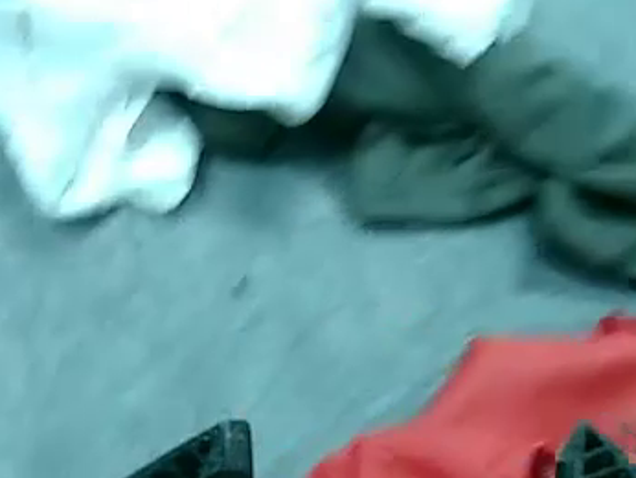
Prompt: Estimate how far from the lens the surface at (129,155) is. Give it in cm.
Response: 36.4 cm

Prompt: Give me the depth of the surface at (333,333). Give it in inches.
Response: 13.2 in

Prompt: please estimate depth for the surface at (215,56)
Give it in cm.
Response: 36.2 cm

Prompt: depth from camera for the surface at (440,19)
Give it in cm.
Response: 39.7 cm

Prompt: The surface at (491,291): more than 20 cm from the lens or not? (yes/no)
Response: yes

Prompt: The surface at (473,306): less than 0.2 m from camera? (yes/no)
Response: no

